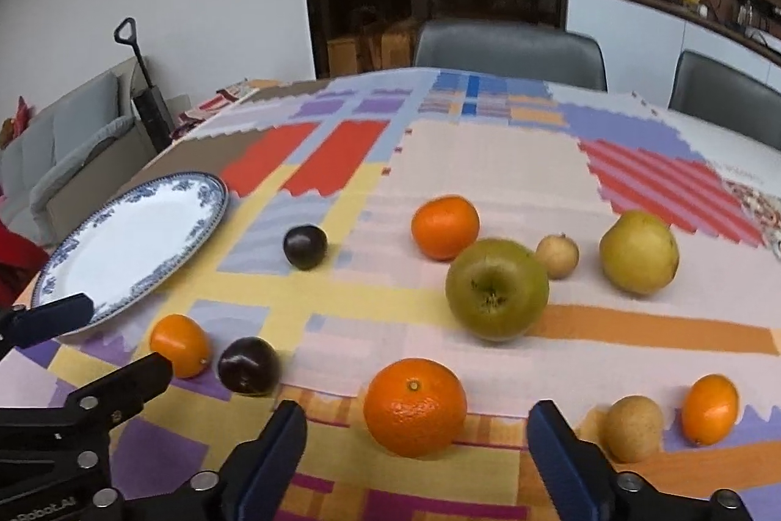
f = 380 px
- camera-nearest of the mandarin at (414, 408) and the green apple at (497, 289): the mandarin
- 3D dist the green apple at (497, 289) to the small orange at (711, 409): 4.6in
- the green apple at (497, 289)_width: 1.8in
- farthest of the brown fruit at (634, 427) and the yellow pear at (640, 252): the yellow pear
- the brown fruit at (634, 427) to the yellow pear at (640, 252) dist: 3.9in
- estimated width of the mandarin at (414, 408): 1.6in
